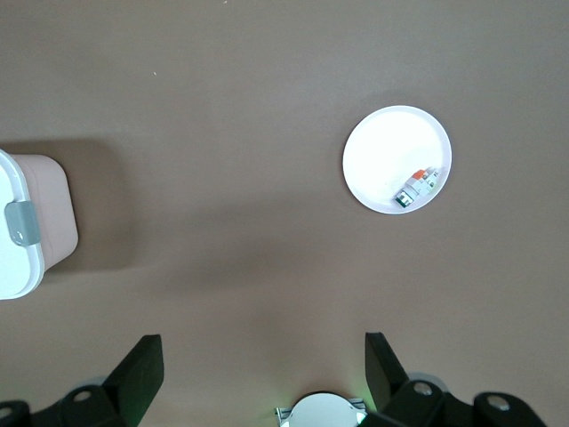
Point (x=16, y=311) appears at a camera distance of 0.697 m.
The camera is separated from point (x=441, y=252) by 0.635 m.
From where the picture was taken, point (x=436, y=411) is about 0.094 m away.
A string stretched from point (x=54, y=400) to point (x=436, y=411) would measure 0.912 m.
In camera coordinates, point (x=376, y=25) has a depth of 0.556 m.
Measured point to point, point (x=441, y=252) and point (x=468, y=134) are 0.214 m apart.
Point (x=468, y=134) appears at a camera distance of 0.588 m.
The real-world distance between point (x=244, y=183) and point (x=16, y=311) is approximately 0.546 m.
